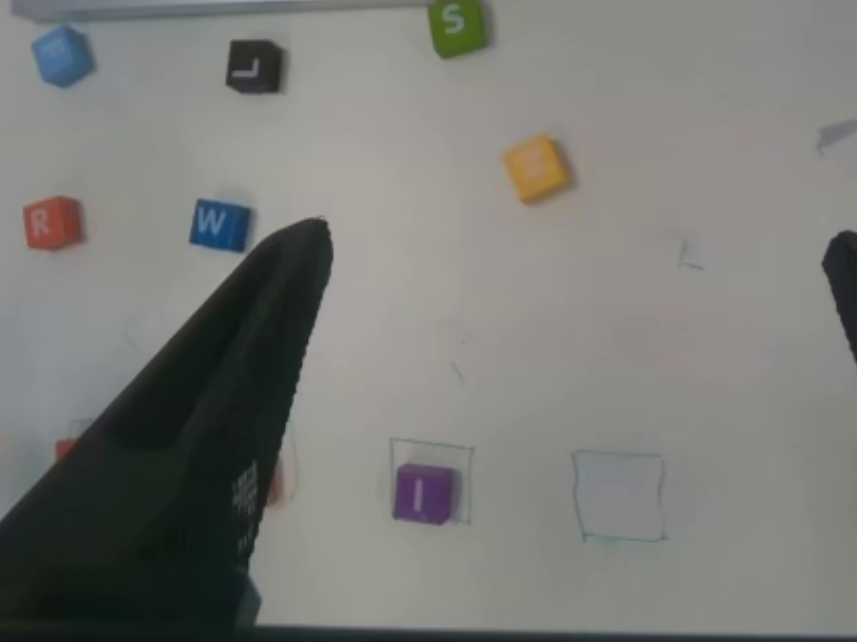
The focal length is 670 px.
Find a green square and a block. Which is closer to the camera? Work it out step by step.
Green square: pixel (454, 13), depth ≈ 39.7 cm
Block: pixel (63, 52), depth ≈ 45.2 cm
Depths: 39.7 < 45.2
Answer: green square
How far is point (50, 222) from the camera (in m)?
0.445
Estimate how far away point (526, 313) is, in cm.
39.2
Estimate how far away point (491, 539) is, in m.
0.386
